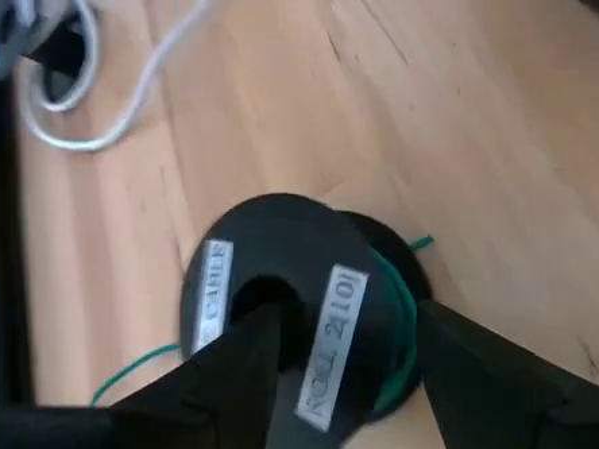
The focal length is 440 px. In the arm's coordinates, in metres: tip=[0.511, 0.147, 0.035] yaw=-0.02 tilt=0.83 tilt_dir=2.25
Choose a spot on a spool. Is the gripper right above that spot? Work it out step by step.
Spool: pixel (296, 254)
Spot straight below the gripper: (353, 323)
Gap right in the picture ≈ -0.008 m
Gap up in the picture ≈ 0.017 m
Picture right, in the arm's axes = (cos(yaw), sin(yaw)) = (cos(-0.02), sin(-0.02)) = (1.000, -0.020)
Picture up, in the arm's axes = (-sin(yaw), cos(yaw)) = (0.020, 1.000)
Move = gap right * picture right + gap up * picture up = -0.008 * (1.000, -0.020) + 0.017 * (0.020, 1.000) = (-0.008, 0.017) m
New position = tip + move = (0.511, 0.147) + (-0.008, 0.017) = (0.503, 0.164) m
Length of the move = sqrt((-0.008)^2 + 0.017^2) = 0.019 m
Lined up (within 0.02 m)? 0.019 < 0.02, so yes
